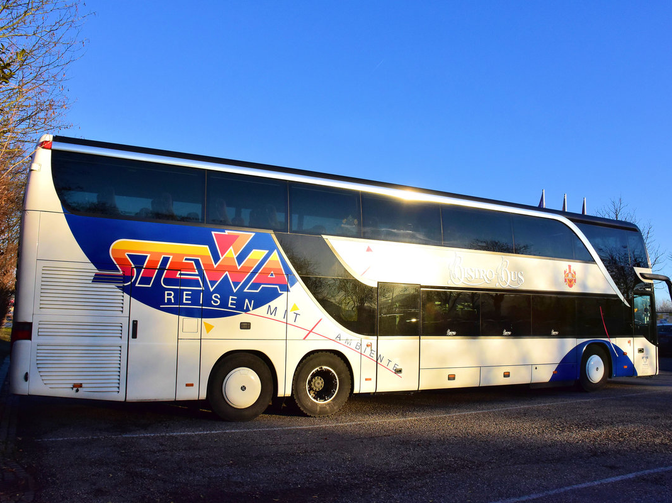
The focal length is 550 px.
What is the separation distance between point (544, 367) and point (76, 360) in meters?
9.37

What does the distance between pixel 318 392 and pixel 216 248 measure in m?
3.03

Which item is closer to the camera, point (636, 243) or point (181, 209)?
point (181, 209)

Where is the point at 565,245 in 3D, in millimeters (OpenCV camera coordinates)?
(5197, -136, 12466)

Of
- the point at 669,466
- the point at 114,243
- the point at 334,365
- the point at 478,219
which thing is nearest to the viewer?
the point at 669,466

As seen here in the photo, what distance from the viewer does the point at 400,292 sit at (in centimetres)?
1013

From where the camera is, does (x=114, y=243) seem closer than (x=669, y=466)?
No

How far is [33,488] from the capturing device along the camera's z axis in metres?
5.22

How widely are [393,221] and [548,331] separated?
4771 mm

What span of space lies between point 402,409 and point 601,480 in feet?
15.8

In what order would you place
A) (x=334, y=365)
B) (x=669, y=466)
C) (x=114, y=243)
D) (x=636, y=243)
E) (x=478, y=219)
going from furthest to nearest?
(x=636, y=243) > (x=478, y=219) > (x=334, y=365) > (x=114, y=243) > (x=669, y=466)

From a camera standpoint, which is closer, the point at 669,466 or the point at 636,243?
the point at 669,466

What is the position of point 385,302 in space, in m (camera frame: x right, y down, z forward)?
(0.89, 0.93, 9.95)

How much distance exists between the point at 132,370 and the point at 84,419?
144cm

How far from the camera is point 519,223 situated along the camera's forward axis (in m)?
11.9

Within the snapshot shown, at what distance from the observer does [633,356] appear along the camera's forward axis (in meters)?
13.6

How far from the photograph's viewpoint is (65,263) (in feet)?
25.1

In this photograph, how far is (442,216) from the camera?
10.7m

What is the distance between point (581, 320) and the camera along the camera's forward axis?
41.7 ft

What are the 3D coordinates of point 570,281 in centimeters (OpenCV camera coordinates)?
(529, 69, 1246)

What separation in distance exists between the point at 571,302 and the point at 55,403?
1087 centimetres

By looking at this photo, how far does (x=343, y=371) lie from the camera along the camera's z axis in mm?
9485

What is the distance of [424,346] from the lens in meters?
10.3
